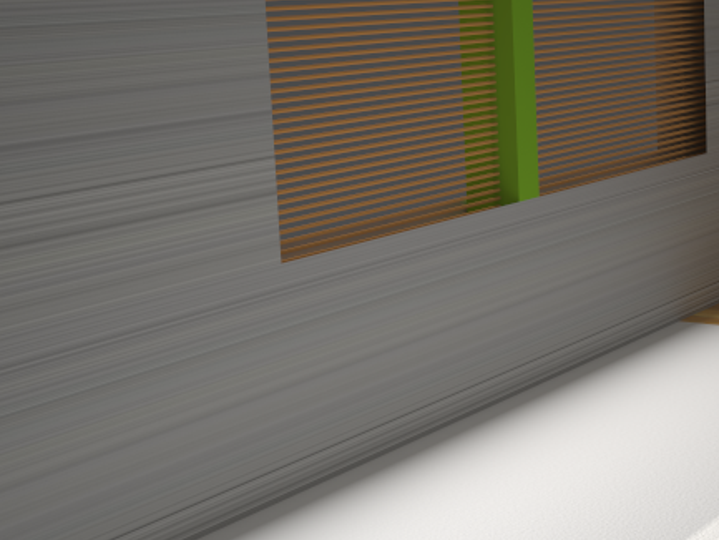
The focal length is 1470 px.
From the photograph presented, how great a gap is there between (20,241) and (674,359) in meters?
2.94

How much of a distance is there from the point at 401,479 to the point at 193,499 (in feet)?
2.30

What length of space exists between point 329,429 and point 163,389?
0.71 m

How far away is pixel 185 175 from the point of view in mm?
3732

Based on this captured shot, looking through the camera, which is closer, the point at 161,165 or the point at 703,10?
the point at 161,165

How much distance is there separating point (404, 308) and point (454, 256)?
309mm

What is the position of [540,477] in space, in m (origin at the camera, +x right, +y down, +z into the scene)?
(0.51, 0.59, 4.22)

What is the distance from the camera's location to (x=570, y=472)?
4250mm

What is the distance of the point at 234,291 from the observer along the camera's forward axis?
3.91 metres

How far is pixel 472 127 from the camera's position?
4919 mm

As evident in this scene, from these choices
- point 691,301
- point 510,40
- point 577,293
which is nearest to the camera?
point 510,40

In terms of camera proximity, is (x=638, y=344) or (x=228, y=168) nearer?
(x=228, y=168)

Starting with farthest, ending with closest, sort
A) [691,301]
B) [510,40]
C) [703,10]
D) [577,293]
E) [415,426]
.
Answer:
[703,10], [691,301], [577,293], [510,40], [415,426]

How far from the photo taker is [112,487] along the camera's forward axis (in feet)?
11.8

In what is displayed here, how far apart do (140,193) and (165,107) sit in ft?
0.76

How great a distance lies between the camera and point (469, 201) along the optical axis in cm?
517

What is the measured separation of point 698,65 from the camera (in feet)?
21.8

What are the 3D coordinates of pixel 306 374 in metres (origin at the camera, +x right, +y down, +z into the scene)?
(-0.15, 0.30, 4.18)

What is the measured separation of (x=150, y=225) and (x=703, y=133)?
135 inches

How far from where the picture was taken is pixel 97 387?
11.6 feet

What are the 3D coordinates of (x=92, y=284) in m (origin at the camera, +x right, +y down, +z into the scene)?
(-0.64, 0.04, 3.50)

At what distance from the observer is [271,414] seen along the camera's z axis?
13.3 feet

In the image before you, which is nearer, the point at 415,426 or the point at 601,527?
the point at 601,527
